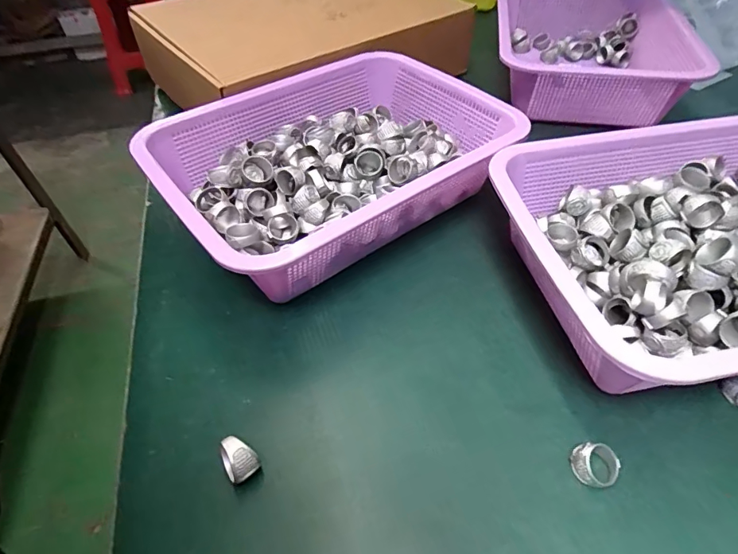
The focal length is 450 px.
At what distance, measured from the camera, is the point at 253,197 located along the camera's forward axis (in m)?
0.38

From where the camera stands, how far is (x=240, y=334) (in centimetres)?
34.8

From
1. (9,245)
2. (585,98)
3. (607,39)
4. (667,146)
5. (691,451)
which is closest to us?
(691,451)

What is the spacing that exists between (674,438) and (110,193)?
5.468ft

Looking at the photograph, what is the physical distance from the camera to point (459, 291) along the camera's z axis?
14.75 inches

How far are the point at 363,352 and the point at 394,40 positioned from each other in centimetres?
38.8

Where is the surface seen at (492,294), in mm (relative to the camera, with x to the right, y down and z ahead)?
(102, 15, 372)

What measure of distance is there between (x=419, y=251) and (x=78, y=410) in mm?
992

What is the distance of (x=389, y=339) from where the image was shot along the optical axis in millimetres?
342

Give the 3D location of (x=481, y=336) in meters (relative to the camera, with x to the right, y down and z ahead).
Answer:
(0.087, 0.046, 0.349)

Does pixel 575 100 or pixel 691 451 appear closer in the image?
pixel 691 451

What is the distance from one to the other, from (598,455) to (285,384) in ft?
0.68

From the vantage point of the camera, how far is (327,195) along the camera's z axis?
15.44 inches

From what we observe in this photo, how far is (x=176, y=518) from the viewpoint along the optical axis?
261mm

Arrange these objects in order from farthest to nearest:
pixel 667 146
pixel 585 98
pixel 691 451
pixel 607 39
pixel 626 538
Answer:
pixel 607 39, pixel 585 98, pixel 667 146, pixel 691 451, pixel 626 538

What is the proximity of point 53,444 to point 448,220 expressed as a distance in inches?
40.75

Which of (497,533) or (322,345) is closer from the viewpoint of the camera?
(497,533)

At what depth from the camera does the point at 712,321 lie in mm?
300

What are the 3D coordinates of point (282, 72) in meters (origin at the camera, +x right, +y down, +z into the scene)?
(-0.087, -0.207, 0.457)

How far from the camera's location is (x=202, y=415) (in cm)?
30.3

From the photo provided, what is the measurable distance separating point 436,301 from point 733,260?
198 mm

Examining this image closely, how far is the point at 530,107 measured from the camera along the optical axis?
1.738 ft

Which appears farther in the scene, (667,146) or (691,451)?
(667,146)
